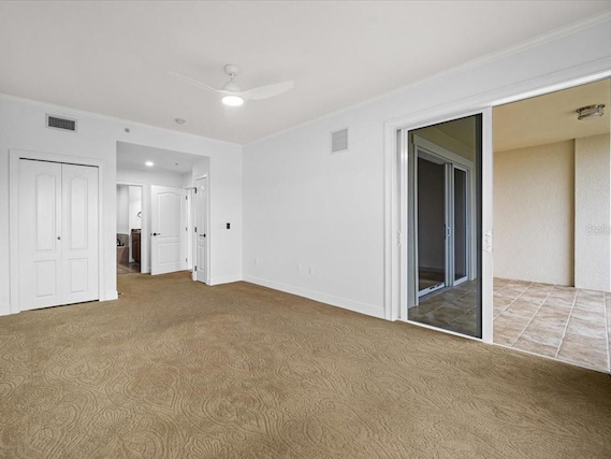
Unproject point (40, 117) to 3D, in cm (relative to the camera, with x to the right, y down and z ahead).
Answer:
(-379, -159, 425)

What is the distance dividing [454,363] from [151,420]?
248 cm

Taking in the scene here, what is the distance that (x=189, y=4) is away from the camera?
236 cm

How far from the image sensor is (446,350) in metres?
3.07

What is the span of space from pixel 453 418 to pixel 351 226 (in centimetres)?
281

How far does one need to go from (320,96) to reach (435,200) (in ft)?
6.94

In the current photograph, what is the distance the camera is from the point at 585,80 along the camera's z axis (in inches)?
107

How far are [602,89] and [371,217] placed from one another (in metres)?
3.08

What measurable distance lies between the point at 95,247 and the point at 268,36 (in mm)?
4174

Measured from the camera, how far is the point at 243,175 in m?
6.56

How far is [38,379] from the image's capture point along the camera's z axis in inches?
94.4

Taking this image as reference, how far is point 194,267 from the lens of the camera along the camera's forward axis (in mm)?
6739

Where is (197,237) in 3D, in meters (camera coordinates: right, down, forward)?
(-2.39, 0.17, 6.66)

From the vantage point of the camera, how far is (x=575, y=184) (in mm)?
5987

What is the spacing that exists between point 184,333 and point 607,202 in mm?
7379

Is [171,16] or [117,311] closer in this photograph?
[171,16]

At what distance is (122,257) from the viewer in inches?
378

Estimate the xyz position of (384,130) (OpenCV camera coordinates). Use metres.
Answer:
(1.04, -1.30, 4.06)

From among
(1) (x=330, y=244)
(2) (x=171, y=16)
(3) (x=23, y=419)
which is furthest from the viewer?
(1) (x=330, y=244)

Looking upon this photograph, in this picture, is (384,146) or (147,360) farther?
(384,146)

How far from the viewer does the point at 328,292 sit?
4.84 metres

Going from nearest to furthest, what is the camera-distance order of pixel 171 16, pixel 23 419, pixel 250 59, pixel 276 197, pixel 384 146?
pixel 23 419 < pixel 171 16 < pixel 250 59 < pixel 384 146 < pixel 276 197
